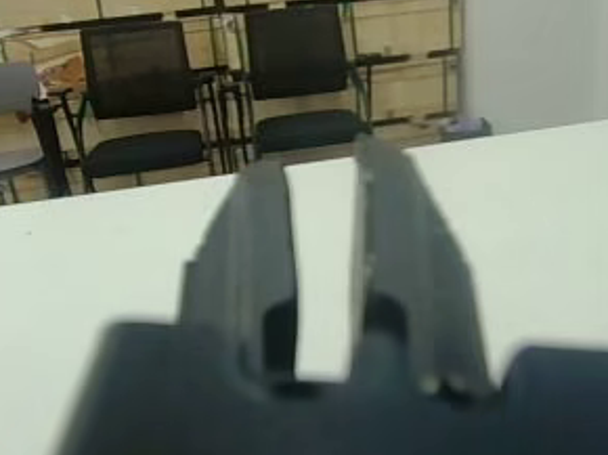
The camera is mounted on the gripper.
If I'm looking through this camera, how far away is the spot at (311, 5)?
I'd say 115.7 in.
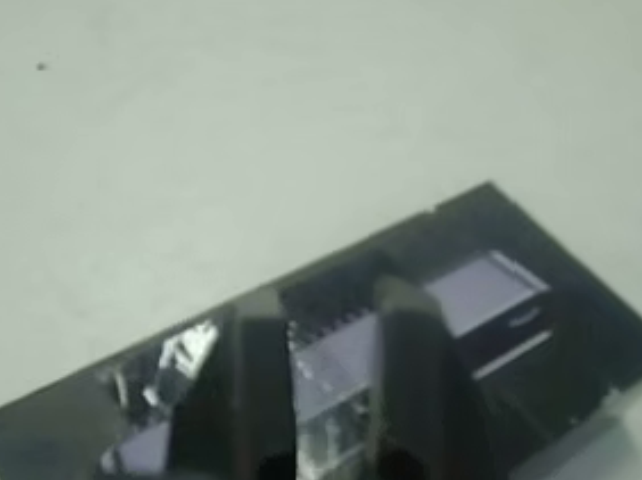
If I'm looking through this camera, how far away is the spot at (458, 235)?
I'd say 6.2 in.
